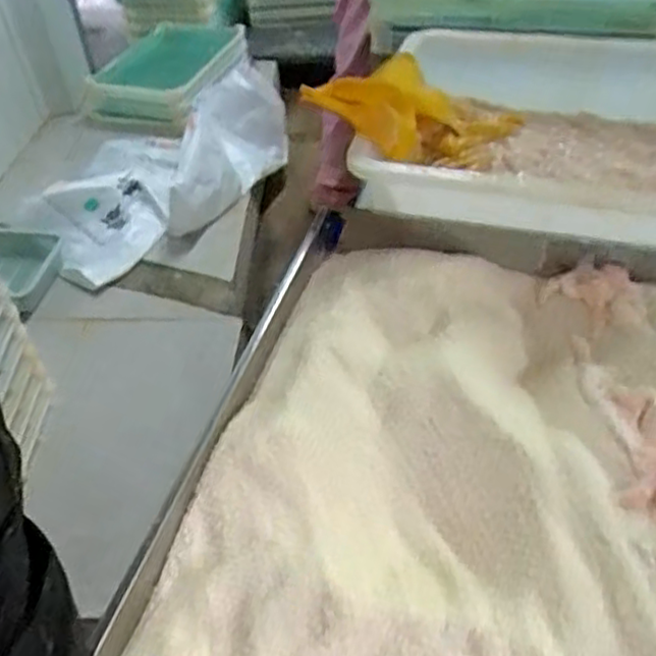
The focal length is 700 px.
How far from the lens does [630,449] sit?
1.901 ft

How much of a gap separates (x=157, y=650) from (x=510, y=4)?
1.283 metres

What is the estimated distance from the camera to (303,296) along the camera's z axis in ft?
2.453

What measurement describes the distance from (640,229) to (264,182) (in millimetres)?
1779

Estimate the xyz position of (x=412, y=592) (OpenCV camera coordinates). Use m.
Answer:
(0.062, 0.195, 0.514)

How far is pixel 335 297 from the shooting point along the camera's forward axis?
0.732 meters

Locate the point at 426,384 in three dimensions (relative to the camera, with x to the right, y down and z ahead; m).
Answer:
(0.091, 0.052, 0.645)

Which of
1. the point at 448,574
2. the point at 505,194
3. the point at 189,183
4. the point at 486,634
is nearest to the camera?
the point at 486,634

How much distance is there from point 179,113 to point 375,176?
6.271 feet

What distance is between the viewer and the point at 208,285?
1.911 meters

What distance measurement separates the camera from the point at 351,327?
0.692m

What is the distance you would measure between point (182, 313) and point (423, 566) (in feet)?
4.668

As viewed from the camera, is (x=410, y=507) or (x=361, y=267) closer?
(x=410, y=507)

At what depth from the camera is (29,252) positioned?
6.888 ft

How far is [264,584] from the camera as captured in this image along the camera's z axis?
0.502m

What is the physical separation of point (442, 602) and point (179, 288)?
4.999 feet

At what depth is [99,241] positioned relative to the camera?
2.080m

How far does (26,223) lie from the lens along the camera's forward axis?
214.8 centimetres

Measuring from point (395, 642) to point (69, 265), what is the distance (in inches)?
71.15

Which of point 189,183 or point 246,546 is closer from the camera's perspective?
point 246,546

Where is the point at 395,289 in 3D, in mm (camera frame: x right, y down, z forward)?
(70, -40, 721)

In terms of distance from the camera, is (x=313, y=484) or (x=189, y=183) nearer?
(x=313, y=484)

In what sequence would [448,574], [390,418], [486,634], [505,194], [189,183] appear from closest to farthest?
[486,634], [448,574], [390,418], [505,194], [189,183]
